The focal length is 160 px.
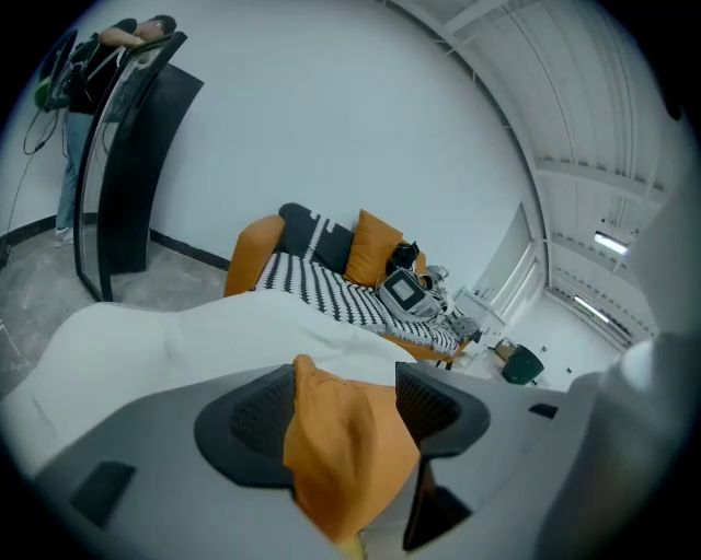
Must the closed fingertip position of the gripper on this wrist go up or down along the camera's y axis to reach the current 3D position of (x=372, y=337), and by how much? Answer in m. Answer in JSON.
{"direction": "down", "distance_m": 0.040}

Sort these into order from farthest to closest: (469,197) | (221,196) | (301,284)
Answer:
(469,197) → (221,196) → (301,284)

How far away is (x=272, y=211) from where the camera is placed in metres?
1.013

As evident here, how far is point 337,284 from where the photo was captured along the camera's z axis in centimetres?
87.5

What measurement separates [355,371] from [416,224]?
138.4 cm

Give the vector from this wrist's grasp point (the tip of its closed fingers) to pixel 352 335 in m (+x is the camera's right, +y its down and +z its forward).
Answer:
(-0.002, 0.030, 0.141)

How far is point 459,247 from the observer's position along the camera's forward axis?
5.176ft

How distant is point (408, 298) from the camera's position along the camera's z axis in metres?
0.867

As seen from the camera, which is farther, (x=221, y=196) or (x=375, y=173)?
(x=375, y=173)

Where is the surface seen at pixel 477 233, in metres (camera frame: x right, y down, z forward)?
(1.463, -0.549, 1.576)

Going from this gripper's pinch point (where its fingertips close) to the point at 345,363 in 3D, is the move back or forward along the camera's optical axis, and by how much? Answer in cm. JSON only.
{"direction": "forward", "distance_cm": 13.1}

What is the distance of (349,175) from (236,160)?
76.5cm

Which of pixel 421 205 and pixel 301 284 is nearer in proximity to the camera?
pixel 301 284

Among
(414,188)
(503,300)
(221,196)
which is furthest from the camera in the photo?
(503,300)

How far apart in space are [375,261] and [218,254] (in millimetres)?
1125

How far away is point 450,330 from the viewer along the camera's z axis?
4.045ft

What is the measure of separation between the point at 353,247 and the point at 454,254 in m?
1.198

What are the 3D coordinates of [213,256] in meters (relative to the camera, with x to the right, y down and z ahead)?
(-0.998, -0.186, 1.020)

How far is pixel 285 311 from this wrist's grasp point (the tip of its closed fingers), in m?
0.135

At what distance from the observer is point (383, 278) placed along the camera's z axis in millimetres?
1045

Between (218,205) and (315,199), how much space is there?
0.669 m

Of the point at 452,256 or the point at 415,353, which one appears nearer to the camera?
the point at 415,353

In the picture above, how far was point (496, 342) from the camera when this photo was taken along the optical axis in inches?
137.63

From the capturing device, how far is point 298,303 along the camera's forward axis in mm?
231

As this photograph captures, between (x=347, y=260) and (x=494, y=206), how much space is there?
6.306 ft

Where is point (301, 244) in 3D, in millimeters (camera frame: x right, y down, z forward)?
(-300, -239, 1032)

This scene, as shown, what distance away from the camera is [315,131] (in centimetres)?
85.1
